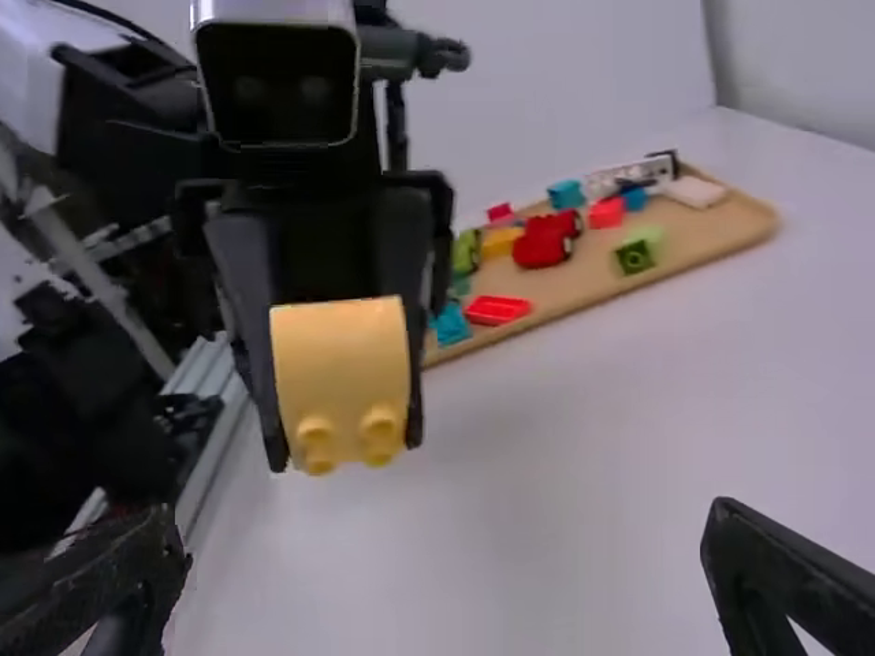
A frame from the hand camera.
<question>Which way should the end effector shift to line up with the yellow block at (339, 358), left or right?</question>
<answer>I'm going with left.</answer>
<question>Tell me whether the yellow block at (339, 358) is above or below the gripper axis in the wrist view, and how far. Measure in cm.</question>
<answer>Estimate: 1.5 cm up.</answer>
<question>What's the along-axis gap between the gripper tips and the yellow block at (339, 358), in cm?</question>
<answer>Approx. 3.7 cm.</answer>
